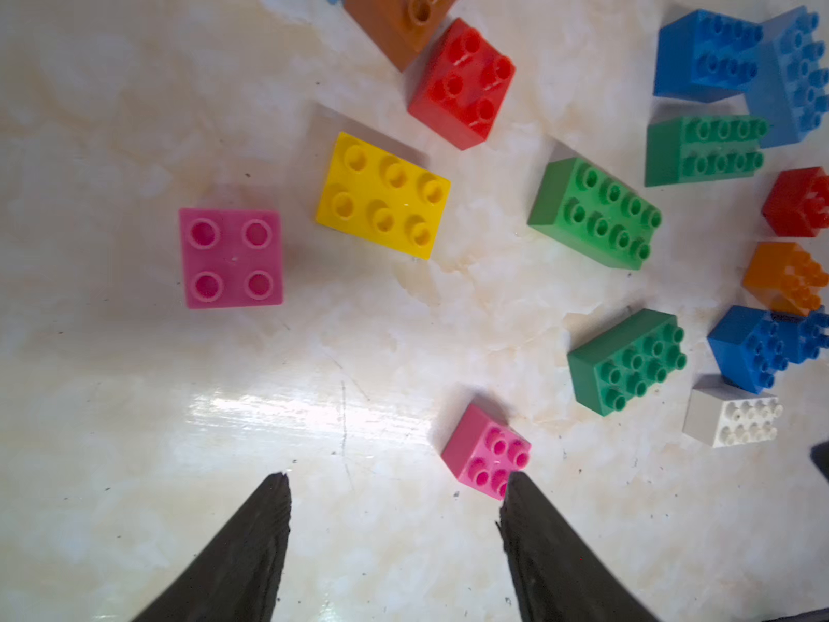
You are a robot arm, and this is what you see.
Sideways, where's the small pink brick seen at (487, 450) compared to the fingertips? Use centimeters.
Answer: 5 cm right, approximately.
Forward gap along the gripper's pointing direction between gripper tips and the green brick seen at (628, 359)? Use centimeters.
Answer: Still 9 cm.
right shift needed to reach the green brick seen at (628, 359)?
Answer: Yes
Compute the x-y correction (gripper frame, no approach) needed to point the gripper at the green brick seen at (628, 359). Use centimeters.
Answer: The alignment correction needed for the green brick seen at (628, 359) in the tool frame is 13 cm right and 2 cm down.
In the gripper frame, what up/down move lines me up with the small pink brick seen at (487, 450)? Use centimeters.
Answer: The TCP, moving up or down in the gripper frame to center on the small pink brick seen at (487, 450), needs to go 5 cm down.
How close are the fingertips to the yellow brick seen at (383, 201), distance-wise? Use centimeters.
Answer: The yellow brick seen at (383, 201) is 9 cm away.
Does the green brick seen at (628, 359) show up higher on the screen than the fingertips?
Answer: Yes.
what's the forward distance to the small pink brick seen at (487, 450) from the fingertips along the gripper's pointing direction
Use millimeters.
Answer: Around 55 mm forward.
